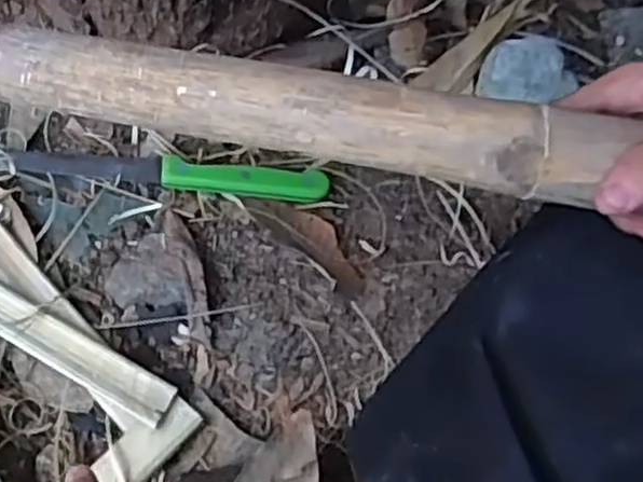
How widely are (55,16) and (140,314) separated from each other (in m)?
0.238

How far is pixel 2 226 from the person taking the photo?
0.509 metres

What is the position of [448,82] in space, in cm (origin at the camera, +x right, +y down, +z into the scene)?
(9.1, -12.0, 62.6)

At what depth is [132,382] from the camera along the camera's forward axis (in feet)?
1.614

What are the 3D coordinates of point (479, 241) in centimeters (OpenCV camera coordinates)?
(10.4, -0.2, 59.1)

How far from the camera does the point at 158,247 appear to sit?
53.8cm

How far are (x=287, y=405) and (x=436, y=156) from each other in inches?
8.21

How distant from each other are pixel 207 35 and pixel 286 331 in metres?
0.206

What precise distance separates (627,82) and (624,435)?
0.161 metres

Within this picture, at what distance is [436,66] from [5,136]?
0.325 meters

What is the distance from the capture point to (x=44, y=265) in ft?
1.698

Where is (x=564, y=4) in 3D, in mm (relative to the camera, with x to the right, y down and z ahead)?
(200, -202, 724)

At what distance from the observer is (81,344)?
1.600 feet

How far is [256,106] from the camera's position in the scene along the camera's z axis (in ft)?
1.284

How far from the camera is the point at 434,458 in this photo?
1.451 ft

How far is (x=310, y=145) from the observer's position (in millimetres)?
399

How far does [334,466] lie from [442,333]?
0.344ft

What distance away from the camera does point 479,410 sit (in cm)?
43.9
